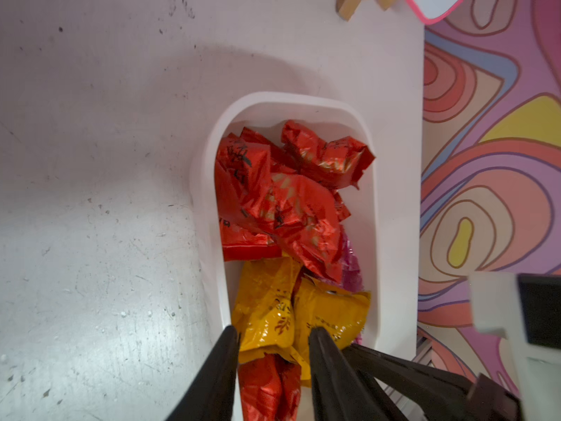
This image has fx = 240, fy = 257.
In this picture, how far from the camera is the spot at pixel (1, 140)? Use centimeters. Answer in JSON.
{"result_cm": 12}
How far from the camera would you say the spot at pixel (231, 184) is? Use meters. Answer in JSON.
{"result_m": 0.14}
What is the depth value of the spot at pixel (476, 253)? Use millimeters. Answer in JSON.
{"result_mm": 446}
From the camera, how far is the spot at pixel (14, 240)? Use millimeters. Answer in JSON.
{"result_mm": 122}
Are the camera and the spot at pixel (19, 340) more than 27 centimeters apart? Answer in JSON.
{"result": false}
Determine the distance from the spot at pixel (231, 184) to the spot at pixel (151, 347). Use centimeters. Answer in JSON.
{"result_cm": 13}
